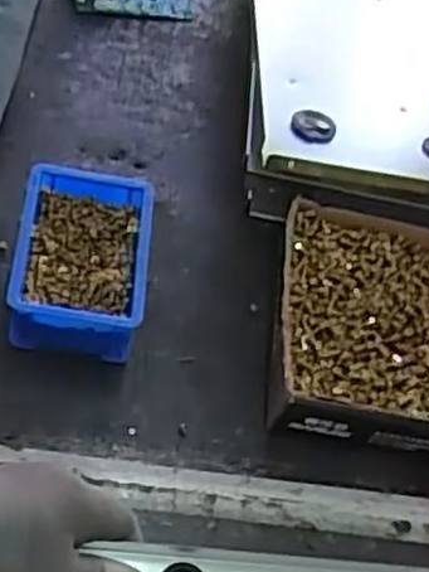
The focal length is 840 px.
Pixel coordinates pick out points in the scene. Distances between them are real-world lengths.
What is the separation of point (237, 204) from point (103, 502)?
0.390m

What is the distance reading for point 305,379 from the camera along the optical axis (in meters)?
0.643

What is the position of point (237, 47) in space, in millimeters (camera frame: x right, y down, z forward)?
(22, -245, 942)

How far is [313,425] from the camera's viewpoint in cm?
62.9

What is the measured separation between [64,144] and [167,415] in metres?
0.301

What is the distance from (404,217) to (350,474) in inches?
10.01

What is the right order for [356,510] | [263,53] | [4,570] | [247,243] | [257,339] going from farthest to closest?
[263,53]
[247,243]
[257,339]
[356,510]
[4,570]

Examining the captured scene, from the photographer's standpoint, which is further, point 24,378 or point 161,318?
point 161,318

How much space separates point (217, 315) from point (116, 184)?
0.134m

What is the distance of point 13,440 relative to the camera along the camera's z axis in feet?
1.937

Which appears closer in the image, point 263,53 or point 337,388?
point 337,388

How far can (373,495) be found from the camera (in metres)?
0.630

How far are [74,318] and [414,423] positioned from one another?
0.264m

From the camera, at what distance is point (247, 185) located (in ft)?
2.523

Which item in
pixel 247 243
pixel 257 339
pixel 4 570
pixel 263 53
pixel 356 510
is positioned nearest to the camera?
pixel 4 570

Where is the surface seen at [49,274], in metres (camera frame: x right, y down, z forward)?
(-0.129, -0.008, 0.659)

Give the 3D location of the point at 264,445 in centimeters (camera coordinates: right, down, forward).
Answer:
(3.9, 12.2, 63.5)

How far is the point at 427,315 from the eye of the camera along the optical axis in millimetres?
709

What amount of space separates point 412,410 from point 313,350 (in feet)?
0.289

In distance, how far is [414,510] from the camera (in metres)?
0.632

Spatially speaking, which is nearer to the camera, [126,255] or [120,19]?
[126,255]

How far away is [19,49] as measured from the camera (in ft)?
2.844

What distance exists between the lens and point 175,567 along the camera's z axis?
49.0 cm
